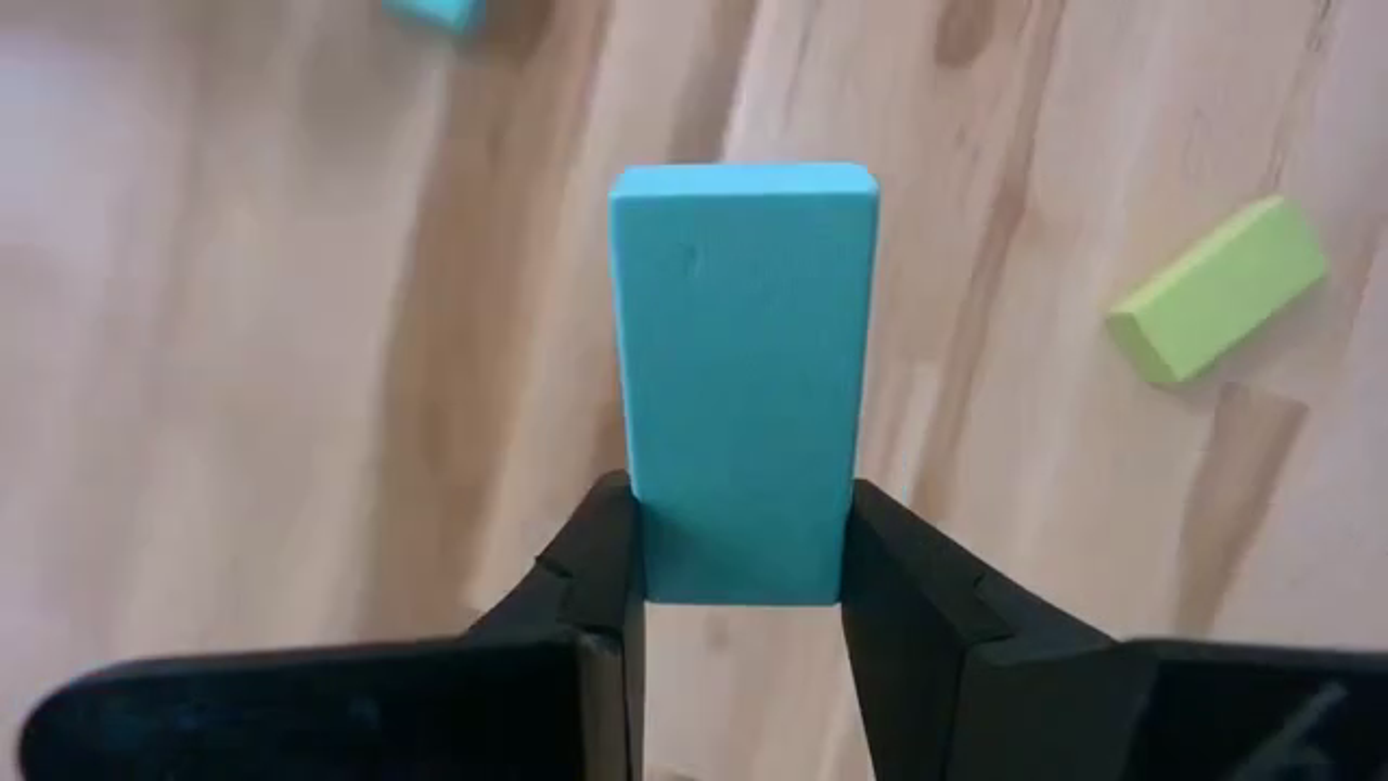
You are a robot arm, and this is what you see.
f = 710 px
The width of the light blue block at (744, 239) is 2.9 cm.
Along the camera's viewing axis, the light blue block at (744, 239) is 7.9 cm out.
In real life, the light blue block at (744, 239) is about 5.9 cm long.
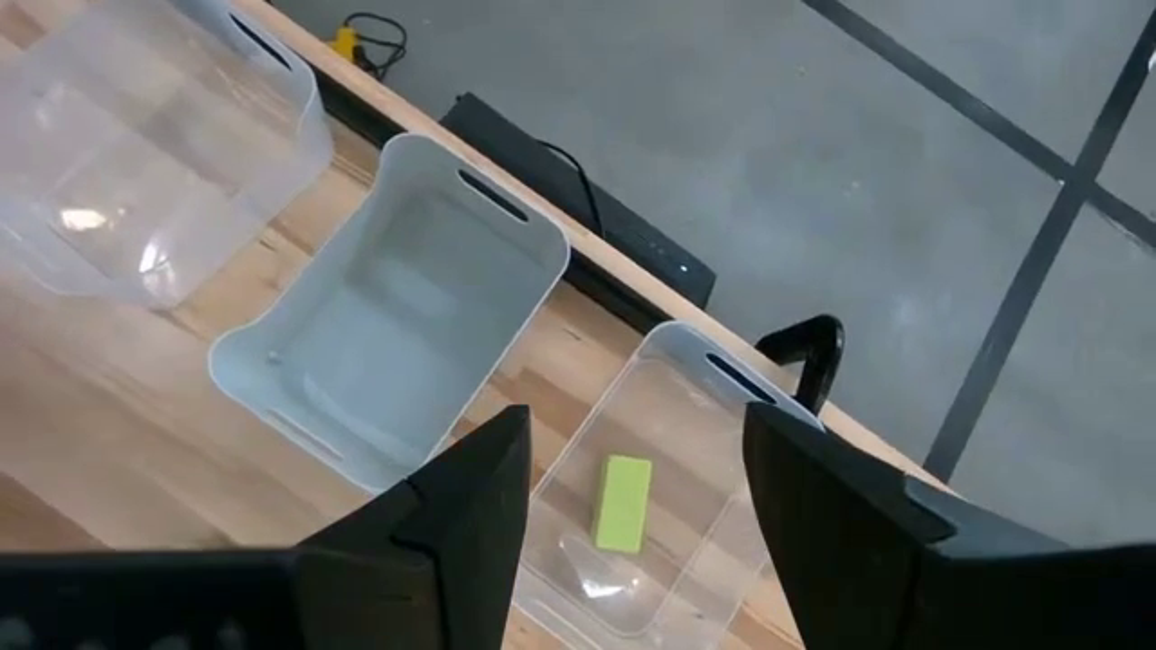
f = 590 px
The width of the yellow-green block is 3.2 cm.
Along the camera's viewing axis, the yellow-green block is 38.6 cm out.
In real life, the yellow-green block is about 5.9 cm long.
